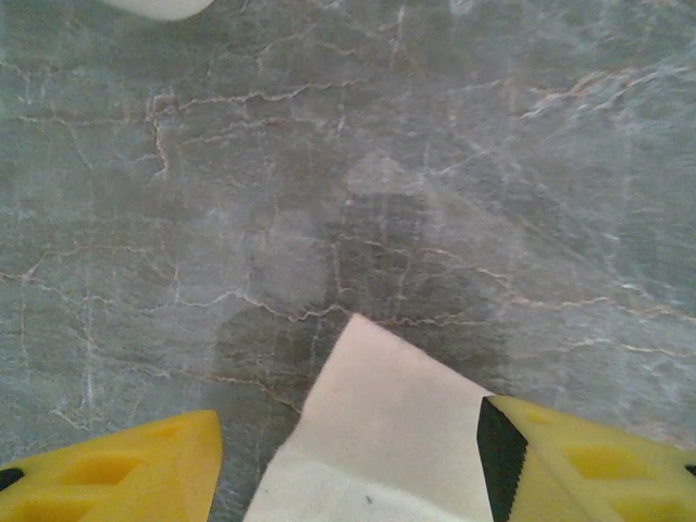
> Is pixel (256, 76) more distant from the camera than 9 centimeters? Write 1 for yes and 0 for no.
1
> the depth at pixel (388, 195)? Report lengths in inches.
about 4.3 inches
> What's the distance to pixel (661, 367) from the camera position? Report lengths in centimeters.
about 10.9 centimeters
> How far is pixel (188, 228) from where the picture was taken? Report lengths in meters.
about 0.113 meters
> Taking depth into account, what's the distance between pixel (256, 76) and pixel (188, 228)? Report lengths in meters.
about 0.043 meters
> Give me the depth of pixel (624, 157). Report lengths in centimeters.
about 10.6 centimeters
